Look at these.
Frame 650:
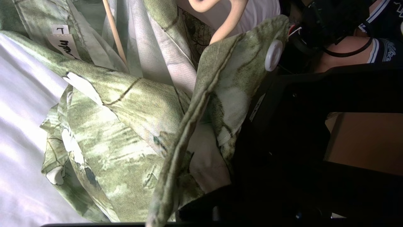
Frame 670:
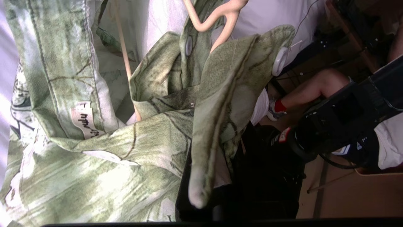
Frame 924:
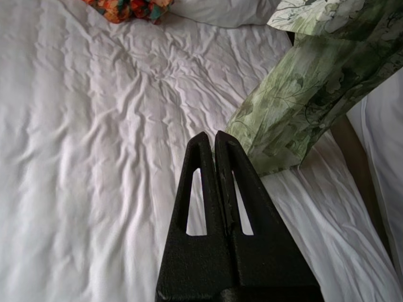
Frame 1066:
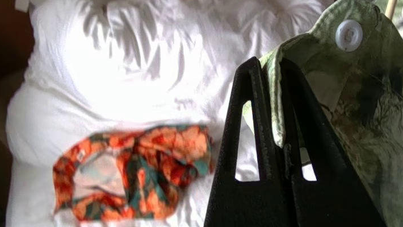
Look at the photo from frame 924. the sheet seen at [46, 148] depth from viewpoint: 23.9 inches
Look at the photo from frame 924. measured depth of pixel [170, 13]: 41.5 inches
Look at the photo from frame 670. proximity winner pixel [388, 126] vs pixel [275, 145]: pixel [275, 145]
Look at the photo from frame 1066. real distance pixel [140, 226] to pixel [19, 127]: 21.3 inches
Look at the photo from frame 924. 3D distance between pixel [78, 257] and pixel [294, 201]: 21.6 inches
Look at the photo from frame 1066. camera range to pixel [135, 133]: 38.6 inches
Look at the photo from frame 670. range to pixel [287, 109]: 53.2 inches
